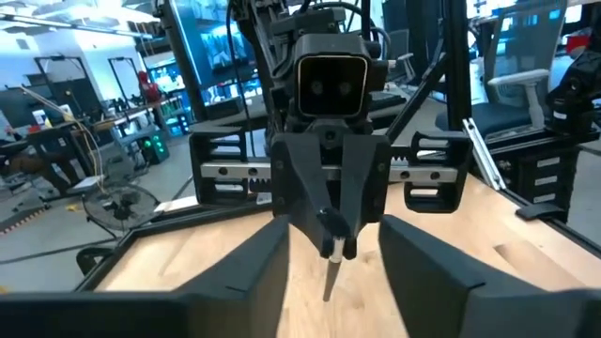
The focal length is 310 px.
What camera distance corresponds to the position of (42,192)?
374.4 centimetres

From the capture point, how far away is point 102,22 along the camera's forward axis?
4.429m

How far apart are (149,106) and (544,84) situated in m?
4.936

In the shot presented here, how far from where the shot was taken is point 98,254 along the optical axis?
0.598 m

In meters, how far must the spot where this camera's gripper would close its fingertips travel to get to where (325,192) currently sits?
0.057

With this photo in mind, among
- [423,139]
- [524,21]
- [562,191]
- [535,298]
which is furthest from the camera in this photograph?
[524,21]

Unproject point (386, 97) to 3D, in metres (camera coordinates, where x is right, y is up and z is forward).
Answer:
(0.281, 0.252, 1.022)

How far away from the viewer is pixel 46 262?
2457 mm

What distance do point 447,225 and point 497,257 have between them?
0.307 feet

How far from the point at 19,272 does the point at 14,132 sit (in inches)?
75.86

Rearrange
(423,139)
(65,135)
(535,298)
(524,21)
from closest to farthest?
(535,298) → (423,139) → (524,21) → (65,135)

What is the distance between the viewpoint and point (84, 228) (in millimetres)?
2921

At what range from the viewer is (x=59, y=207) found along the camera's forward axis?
3.706 m

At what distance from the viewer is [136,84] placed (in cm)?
476.0

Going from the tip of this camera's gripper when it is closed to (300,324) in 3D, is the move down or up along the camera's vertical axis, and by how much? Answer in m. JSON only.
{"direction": "down", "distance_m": 0.166}

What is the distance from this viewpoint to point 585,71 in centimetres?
58.3

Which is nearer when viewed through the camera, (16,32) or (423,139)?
(423,139)

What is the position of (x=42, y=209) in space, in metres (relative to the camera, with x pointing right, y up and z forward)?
(-3.184, -0.462, 3.678)

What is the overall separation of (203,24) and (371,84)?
103.2 centimetres

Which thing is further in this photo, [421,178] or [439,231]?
[439,231]

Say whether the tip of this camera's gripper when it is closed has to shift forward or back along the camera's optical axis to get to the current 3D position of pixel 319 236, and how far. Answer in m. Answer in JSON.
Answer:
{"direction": "forward", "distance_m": 0.035}

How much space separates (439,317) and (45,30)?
572.7 centimetres

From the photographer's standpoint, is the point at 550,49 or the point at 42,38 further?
the point at 42,38

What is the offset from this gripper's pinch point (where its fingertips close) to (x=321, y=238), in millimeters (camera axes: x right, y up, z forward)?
(-1, -12, 32)

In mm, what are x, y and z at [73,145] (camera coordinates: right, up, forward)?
(-2888, 329, 3790)

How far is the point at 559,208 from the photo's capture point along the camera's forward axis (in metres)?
0.446

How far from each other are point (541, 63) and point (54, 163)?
481.0 cm
